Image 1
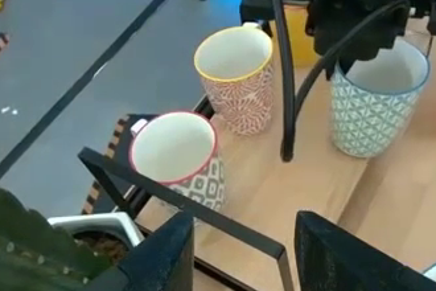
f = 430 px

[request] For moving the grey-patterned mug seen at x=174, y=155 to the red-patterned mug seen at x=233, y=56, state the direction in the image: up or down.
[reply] Up
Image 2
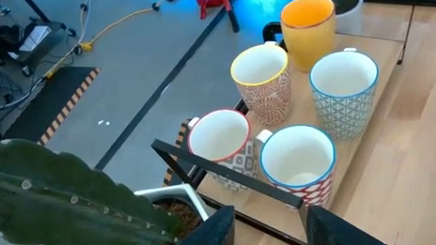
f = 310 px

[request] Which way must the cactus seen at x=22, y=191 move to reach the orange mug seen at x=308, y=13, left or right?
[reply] Right
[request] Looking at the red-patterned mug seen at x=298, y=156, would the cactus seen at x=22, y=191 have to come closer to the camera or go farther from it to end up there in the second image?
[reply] Farther
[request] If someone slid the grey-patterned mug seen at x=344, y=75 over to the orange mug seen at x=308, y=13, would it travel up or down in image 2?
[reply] Up
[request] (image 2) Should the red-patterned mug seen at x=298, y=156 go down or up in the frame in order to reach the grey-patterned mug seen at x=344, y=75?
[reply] Up
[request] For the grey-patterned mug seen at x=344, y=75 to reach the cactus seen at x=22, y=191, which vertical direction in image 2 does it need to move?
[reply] Down
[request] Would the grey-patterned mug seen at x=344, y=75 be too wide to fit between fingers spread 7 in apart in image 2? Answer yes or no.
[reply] No
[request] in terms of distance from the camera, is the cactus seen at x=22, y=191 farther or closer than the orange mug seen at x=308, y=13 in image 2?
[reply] Closer
